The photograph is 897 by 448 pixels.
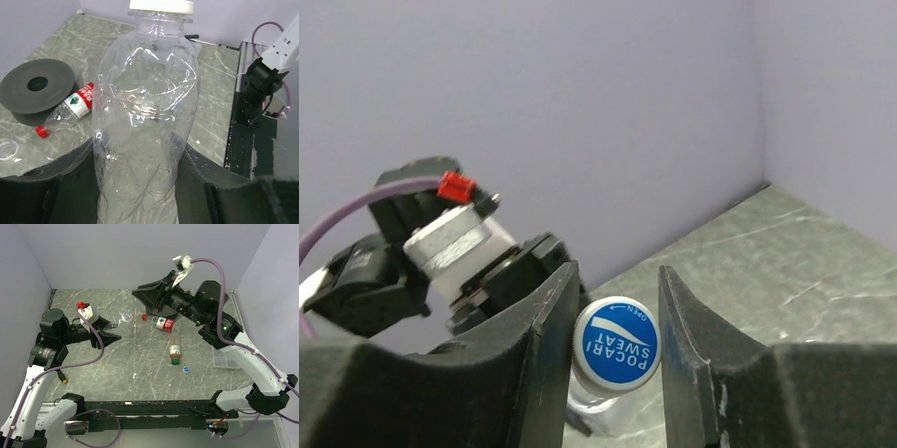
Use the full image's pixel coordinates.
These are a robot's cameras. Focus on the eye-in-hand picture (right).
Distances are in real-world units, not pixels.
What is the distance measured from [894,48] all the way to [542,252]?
23.12 inches

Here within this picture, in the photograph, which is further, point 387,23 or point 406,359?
point 387,23

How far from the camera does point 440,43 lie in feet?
1.948

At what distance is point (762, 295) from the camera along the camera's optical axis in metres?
0.722

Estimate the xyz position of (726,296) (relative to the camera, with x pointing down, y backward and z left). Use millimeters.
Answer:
(136, -746, -243)

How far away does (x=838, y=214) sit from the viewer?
0.789 meters

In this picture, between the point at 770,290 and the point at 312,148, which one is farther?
the point at 770,290

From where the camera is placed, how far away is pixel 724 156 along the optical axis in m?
0.885

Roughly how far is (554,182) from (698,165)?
0.323 meters

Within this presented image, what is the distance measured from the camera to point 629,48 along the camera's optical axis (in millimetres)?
694

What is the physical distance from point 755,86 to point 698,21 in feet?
0.669

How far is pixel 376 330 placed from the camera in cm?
36.4

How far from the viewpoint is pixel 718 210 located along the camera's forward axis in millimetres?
949

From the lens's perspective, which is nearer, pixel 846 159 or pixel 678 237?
pixel 846 159

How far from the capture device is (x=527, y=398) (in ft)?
0.269

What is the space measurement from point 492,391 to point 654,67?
741 millimetres

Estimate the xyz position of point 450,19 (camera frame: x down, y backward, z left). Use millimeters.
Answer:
(-287, -585, 205)
